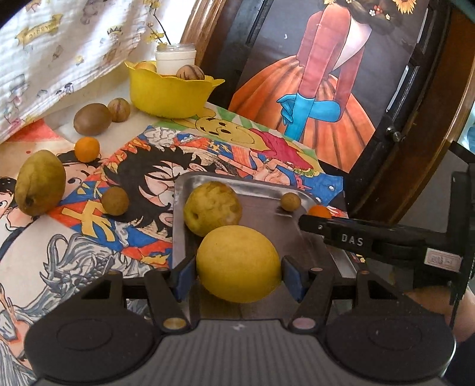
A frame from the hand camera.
Suppose someone insists the green-yellow fruit at pixel 213,205 is not closer to the camera than the yellow-green fruit at pixel 238,263. Are they wrong or right?
right

Suppose the image is a map with north at the bottom. Is the green-yellow fruit at pixel 213,205 north of the yellow-green fruit at pixel 238,263?
no

Suppose one were moved onto the camera's line of sight to the other, both keeping their distances. Which of the yellow-green fruit at pixel 238,263 or the green-yellow fruit at pixel 213,205 would do the blocking?
the yellow-green fruit

